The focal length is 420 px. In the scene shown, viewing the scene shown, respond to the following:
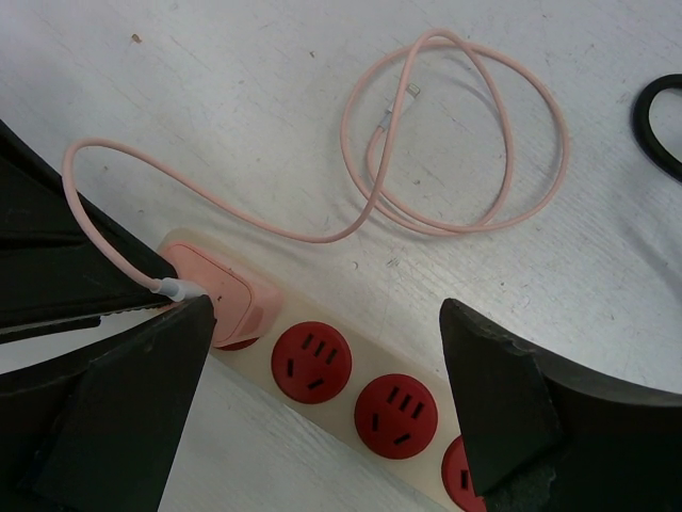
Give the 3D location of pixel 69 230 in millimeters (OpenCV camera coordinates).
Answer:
(-82, -10, 125)

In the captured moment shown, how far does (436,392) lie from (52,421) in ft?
0.51

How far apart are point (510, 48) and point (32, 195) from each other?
0.768 feet

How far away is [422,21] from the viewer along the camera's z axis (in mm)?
233

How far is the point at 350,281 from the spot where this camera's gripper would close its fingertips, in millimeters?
75

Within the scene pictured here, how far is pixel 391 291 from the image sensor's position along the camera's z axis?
0.22 meters

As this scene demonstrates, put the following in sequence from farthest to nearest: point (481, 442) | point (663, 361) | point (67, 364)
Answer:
point (663, 361) > point (481, 442) > point (67, 364)

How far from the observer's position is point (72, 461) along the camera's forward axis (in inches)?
2.95

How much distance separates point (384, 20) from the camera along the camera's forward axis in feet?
0.77

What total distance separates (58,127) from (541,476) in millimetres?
290

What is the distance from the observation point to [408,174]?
0.23 meters

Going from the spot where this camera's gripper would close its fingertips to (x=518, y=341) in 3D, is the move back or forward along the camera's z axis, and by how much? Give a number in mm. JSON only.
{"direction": "back", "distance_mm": 46}

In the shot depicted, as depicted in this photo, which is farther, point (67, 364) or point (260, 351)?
point (260, 351)

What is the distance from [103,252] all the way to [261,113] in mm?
138

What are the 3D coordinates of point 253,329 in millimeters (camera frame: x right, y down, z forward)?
(-35, 27, 168)

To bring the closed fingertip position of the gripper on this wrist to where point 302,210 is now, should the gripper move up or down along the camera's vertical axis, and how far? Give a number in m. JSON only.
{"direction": "up", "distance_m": 0.045}

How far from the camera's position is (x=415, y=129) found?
0.747 feet

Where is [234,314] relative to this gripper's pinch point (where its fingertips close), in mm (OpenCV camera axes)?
(-32, 2, 2)

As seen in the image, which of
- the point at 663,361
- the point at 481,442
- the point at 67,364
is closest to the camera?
the point at 67,364

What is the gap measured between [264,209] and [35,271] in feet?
0.41

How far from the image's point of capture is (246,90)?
0.778 feet

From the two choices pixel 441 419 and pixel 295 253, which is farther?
pixel 295 253

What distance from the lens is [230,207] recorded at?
23.1cm

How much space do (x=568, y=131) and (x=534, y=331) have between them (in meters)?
0.11

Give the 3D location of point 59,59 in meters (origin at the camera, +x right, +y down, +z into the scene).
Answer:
(-0.169, -0.122, 0.248)

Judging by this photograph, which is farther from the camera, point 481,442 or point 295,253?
point 295,253

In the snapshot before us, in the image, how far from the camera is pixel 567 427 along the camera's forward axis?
0.07 metres
